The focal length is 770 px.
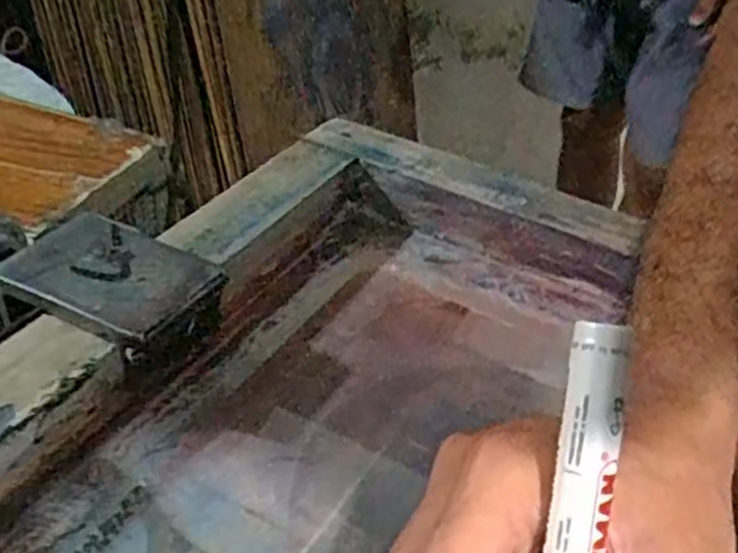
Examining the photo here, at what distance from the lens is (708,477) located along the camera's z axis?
0.735ft

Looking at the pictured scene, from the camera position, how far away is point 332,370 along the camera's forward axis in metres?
0.336

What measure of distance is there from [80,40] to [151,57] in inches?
6.32

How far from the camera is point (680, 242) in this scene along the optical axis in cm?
30.0

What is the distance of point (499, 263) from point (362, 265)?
7.2 centimetres

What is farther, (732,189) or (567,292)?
(567,292)

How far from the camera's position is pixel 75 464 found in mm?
284

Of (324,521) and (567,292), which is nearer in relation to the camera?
(324,521)

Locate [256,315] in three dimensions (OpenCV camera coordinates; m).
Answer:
(-0.052, 0.018, 0.358)

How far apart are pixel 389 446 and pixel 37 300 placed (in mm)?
148

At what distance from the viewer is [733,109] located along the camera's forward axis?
33.1cm

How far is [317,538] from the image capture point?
269 mm

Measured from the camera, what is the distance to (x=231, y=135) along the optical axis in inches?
53.65

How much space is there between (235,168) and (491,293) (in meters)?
1.123

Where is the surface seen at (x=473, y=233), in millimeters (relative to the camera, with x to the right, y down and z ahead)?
(55, -22, 404)

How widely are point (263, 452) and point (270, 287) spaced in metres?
0.098

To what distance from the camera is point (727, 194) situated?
0.308m

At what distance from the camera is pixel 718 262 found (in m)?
0.284

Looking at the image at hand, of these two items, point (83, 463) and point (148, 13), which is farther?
point (148, 13)

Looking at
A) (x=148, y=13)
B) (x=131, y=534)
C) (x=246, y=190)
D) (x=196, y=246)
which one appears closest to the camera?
(x=131, y=534)

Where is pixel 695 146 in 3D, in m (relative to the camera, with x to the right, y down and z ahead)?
(0.142, -0.056, 0.334)

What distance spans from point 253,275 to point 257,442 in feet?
0.310

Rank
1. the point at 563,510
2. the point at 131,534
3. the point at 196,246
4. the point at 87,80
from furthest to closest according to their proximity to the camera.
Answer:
the point at 87,80, the point at 196,246, the point at 131,534, the point at 563,510
